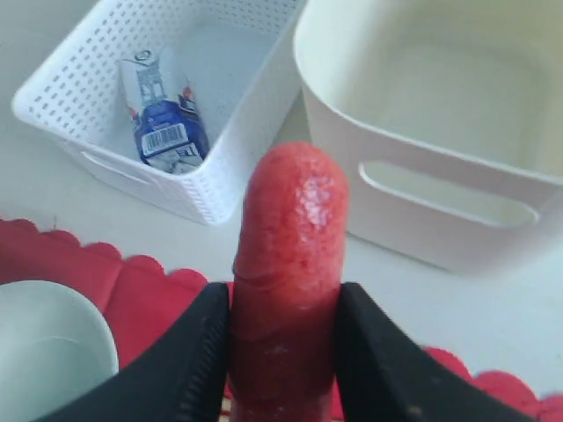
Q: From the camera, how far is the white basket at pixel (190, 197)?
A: 27.2 cm.
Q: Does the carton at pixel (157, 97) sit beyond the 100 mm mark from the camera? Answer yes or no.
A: Yes.
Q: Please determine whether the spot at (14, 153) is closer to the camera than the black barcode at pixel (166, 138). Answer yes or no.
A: No.
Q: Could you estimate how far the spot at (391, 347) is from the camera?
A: 7.6 cm.
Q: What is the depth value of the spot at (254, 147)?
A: 31.0 cm.
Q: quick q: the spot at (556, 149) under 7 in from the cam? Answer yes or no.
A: No.
